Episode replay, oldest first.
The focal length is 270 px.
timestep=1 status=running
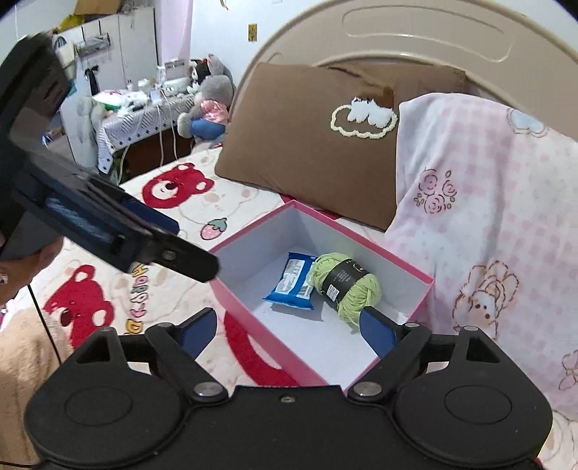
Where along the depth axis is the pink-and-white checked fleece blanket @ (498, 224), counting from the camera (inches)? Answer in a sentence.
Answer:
The z-distance from the camera to the pink-and-white checked fleece blanket @ (498, 224) is 11.6 inches.
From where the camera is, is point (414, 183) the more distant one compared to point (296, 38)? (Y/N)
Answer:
N.
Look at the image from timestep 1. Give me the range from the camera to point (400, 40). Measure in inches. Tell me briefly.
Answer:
The camera is separated from point (400, 40) by 15.9 inches.
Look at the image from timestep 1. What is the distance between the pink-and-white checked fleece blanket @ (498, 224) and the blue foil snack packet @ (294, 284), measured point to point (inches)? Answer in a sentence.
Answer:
The straight-line distance between the pink-and-white checked fleece blanket @ (498, 224) and the blue foil snack packet @ (294, 284) is 13.5 inches.
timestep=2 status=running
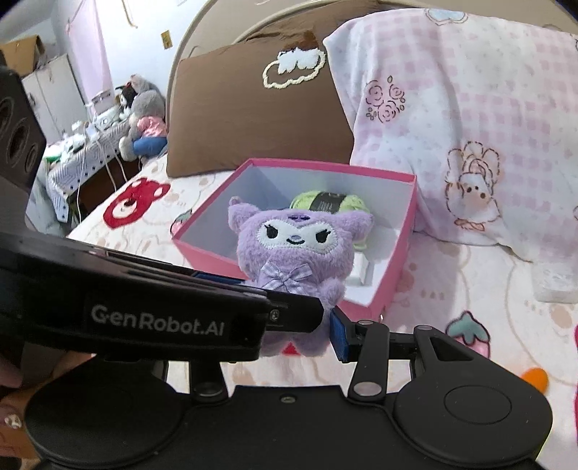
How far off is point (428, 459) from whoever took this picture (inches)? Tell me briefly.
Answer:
The depth of point (428, 459) is 1.4 inches.
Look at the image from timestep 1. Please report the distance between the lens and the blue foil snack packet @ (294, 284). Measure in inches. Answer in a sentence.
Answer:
The blue foil snack packet @ (294, 284) lies at roughly 17.9 inches from the camera.
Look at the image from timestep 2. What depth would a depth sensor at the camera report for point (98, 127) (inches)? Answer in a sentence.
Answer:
The estimated depth of point (98, 127) from the camera is 43.3 inches.
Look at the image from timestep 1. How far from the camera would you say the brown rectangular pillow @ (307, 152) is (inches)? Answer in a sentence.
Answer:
From the lens, the brown rectangular pillow @ (307, 152) is about 22.6 inches away.
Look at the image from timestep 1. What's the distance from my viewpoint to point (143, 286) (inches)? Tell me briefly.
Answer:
Point (143, 286) sits 19.6 inches from the camera.
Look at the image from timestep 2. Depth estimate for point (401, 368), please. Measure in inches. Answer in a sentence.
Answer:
Relative to the camera, point (401, 368) sits at a depth of 10.4 inches.
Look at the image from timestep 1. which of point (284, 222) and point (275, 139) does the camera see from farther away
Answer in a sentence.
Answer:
Measured from the camera, the farther of point (284, 222) and point (275, 139) is point (275, 139).
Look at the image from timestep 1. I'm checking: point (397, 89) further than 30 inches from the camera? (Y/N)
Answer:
N.
